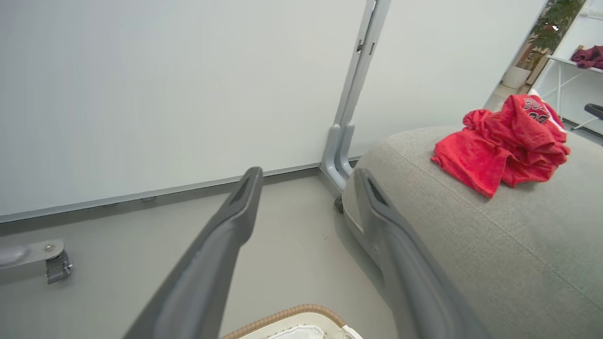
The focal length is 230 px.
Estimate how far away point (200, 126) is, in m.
0.560
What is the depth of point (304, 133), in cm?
73.7
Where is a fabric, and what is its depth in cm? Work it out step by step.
Position in the image: (507, 147)
Endpoints: (484, 109), (514, 185)
Apparent size = √((514 − 484)² + (185 − 109)²) = 82 px
Real size ≈ 15.6 cm
Distance from the camera = focal length × real size ÷ apparent size = 230 × 15.6 ÷ 82 = 43.8 cm
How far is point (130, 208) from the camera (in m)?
0.622
